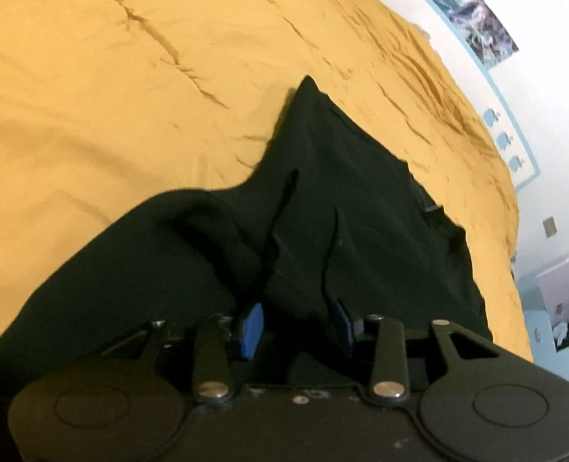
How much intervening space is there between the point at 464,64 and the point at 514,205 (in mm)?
836

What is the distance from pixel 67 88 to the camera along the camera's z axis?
111 millimetres

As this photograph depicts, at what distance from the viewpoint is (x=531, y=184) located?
1.397m

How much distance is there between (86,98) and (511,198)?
176.2 cm

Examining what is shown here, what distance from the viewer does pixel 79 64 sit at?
119 mm

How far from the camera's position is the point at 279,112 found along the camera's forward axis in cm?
25.3

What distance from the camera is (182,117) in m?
0.169

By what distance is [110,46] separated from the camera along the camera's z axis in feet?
0.462

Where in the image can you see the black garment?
[334,210]

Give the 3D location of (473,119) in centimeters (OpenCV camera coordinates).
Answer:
(90.0, -53.9, 114.8)

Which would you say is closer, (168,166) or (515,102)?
(168,166)

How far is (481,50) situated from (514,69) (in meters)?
0.234

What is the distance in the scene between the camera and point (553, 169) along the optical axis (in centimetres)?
127.3

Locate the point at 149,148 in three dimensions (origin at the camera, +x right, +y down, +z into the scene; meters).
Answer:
(-0.072, -0.043, 0.142)

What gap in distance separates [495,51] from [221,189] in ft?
5.983

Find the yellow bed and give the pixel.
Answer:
(113, 90)

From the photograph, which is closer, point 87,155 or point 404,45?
point 87,155

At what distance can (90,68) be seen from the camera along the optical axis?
125 mm

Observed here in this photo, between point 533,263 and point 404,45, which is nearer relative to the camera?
point 404,45
